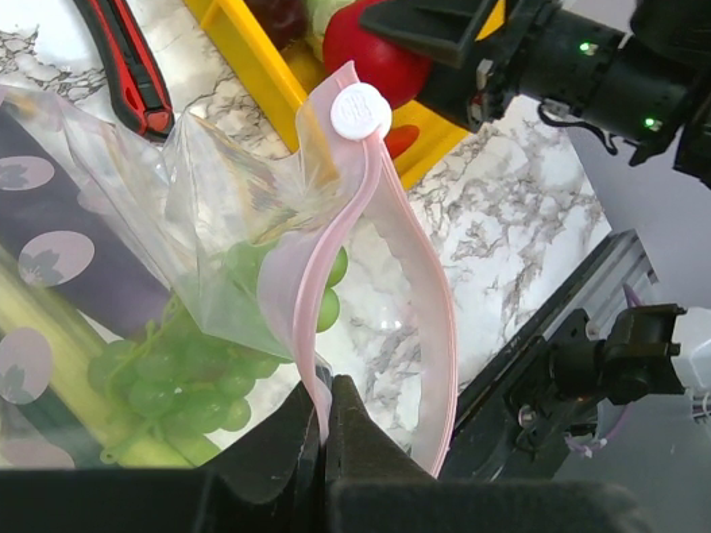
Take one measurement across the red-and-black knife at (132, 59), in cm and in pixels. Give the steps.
Real size ≈ 3.4 cm
Edges: (105, 69), (150, 53)
Size in the image = √((150 - 105)² + (69 - 53)²) = 48 px
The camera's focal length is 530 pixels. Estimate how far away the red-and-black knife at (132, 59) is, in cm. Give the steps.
Depth = focal length · real size / size in the image = 530 · 3.4 / 48 = 37.5 cm
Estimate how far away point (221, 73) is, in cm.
43.1
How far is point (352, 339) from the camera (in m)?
0.46
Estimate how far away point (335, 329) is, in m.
0.46
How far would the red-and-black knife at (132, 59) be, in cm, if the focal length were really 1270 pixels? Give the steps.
Depth = focal length · real size / size in the image = 1270 · 3.4 / 48 = 90.0 cm
